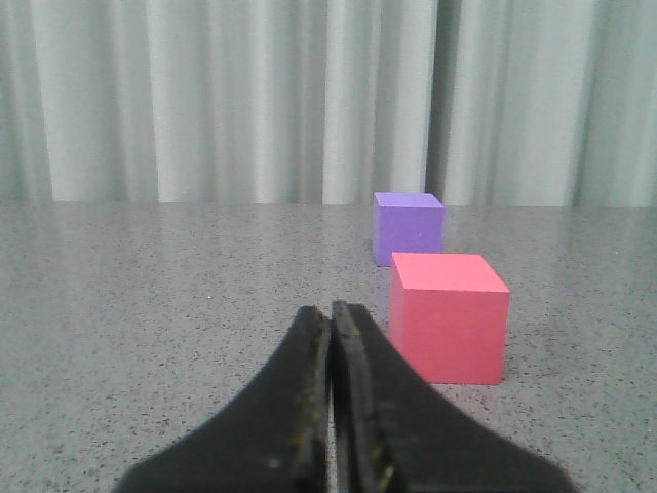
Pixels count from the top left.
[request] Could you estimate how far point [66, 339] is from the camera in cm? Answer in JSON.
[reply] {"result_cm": 34.5}
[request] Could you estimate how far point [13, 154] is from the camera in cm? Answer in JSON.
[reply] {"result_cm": 70.6}
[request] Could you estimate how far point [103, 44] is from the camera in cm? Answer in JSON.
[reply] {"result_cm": 66.6}
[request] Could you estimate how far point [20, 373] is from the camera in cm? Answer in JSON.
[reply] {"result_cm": 30.6}
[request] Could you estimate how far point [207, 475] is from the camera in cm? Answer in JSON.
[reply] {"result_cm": 5.3}
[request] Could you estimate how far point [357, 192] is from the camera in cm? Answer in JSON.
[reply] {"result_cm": 71.8}
